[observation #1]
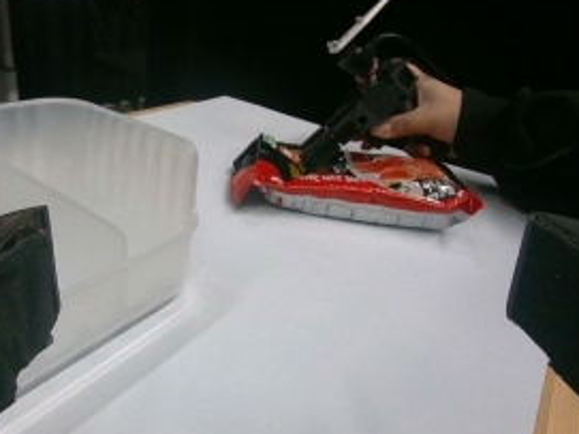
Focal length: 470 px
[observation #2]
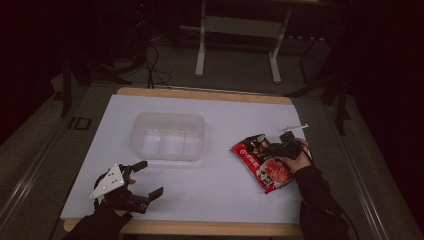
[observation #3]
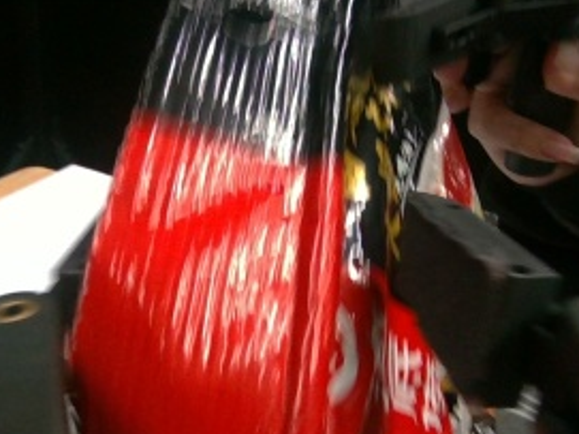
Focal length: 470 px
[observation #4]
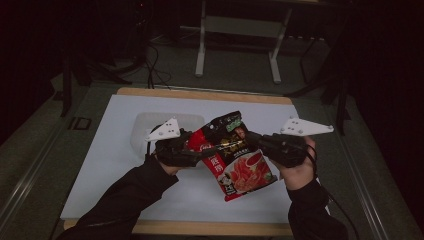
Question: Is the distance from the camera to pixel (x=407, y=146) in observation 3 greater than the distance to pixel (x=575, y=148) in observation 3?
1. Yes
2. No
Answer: 2

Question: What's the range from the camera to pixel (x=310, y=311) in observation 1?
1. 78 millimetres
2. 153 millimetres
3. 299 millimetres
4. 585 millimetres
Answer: 3

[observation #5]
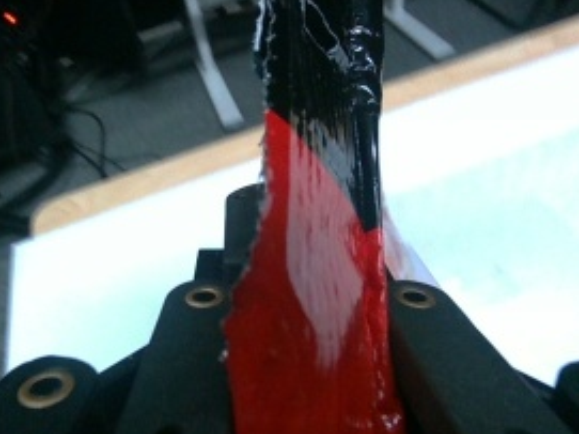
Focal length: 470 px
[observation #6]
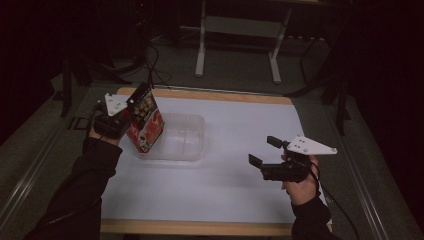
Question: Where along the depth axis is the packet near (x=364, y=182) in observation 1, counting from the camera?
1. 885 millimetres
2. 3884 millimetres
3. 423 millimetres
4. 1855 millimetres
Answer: 3

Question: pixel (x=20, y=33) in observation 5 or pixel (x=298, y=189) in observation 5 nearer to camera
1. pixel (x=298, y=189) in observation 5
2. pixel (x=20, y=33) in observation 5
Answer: 1

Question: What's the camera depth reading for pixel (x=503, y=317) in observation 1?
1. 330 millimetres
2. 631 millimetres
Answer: 1

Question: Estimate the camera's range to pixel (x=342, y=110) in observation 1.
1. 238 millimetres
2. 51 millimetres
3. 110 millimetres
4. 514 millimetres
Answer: 4

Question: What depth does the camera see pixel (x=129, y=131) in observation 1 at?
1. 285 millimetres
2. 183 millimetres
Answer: 1

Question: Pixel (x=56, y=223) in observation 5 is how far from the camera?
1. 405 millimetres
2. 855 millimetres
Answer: 1

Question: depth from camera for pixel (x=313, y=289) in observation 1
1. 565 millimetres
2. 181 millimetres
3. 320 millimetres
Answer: 3

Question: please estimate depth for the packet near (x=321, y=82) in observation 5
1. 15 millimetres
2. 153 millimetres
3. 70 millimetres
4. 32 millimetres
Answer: 3

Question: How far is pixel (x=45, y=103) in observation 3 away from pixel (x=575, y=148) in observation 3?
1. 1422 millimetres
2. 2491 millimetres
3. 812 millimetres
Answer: 1

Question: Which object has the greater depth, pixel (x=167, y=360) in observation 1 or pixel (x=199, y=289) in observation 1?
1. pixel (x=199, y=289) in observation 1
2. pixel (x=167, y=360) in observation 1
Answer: 1

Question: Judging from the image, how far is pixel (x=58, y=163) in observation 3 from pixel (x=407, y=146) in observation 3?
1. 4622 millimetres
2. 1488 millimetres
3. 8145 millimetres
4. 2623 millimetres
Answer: 2

